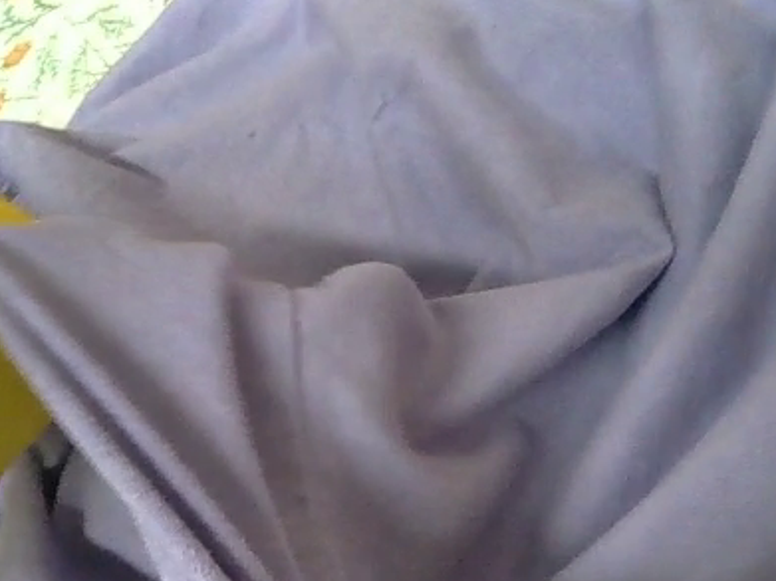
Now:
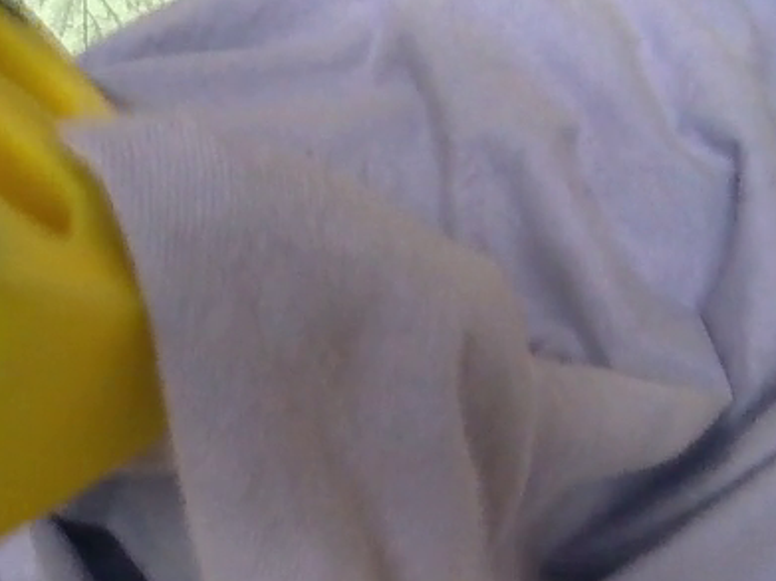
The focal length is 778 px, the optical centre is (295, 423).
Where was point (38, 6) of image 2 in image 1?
[50, 86]
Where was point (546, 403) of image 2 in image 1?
[380, 319]
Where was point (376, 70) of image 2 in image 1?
[306, 31]
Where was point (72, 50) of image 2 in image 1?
[80, 109]
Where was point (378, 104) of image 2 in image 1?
[308, 64]
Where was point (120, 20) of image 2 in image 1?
[111, 68]
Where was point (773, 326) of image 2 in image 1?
[699, 160]
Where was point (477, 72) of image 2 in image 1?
[369, 0]
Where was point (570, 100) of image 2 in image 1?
out of view
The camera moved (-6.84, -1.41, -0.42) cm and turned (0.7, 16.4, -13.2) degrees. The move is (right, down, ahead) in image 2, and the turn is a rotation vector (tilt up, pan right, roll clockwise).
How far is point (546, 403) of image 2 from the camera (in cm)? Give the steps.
Same point in image 1: (380, 319)
Lens distortion: small
Corrected for the turn = (380, 319) rotated by (-0.7, -16.4, 13.2) degrees = (178, 325)
Disparity in x = 178 - 546 = -368 px
Pixels from centre = 178 - 295 = -117 px
Depth = (focal length · move right - pixels from centre · move ahead) / disparity = (778 · (-6.84) - (-117) · (-0.42)) / (-368) = (-5321.52 - 49.14) / (-368) = -5370.66 / (-368) = 14.6 cm
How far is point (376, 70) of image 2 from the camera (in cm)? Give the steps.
Same point in image 1: (306, 31)
Lens distortion: small
Corrected for the turn = (306, 31) rotated by (-0.7, -16.4, 13.2) degrees = (172, 22)
Disparity in x = 172 - 376 = -204 px
Pixels from centre = 172 - 295 = -123 px
Depth = (focal length · move right - pixels from centre · move ahead) / disparity = (778 · (-6.84) - (-123) · (-0.42)) / (-204) = (-5321.52 - 51.66) / (-204) = -5373.18 / (-204) = 26.3 cm
